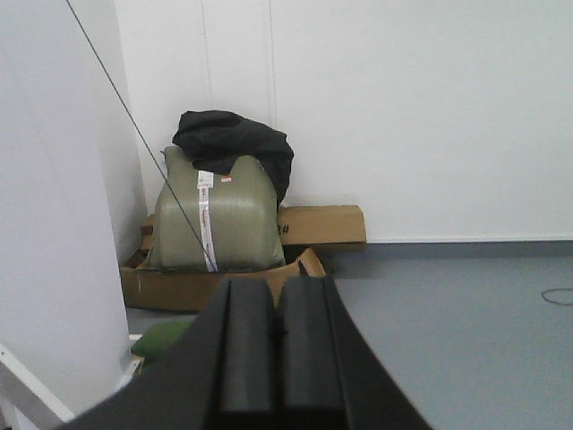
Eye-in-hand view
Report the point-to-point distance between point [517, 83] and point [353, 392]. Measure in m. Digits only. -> 2.52
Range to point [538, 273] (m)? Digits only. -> 2.34
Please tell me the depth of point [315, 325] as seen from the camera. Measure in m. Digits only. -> 0.09
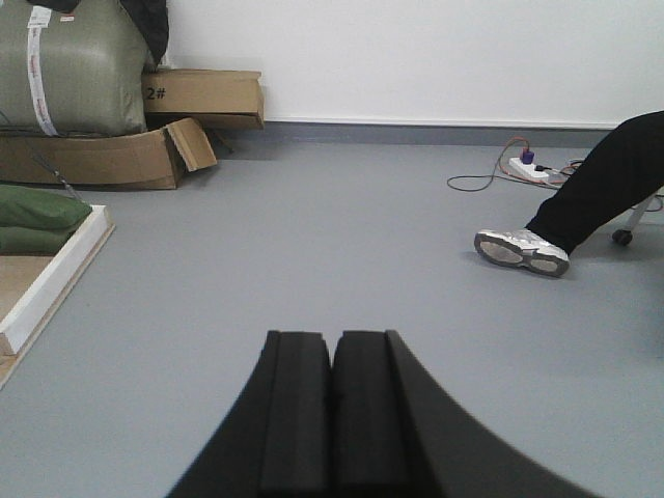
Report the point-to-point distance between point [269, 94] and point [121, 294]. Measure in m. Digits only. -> 1.32
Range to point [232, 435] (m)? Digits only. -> 0.09
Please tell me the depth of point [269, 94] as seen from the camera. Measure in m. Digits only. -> 2.50
